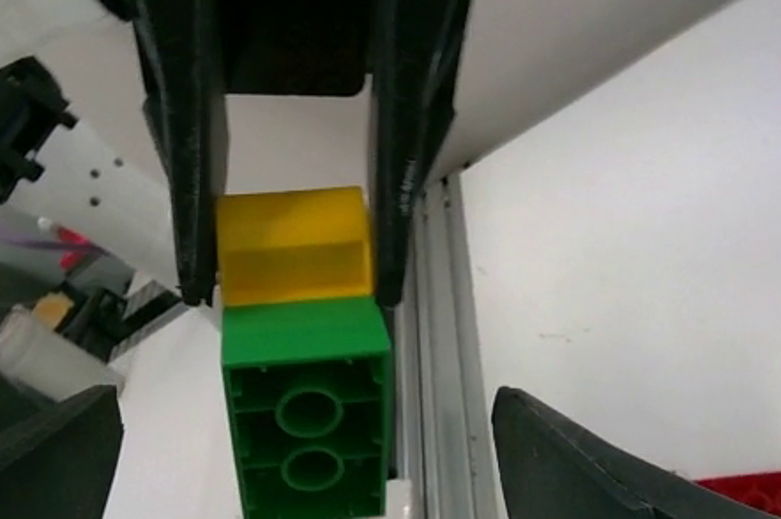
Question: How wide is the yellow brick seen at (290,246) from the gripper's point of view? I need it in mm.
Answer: 31 mm

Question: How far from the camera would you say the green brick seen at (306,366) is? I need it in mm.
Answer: 141 mm

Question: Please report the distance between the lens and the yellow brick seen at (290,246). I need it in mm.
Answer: 143 mm

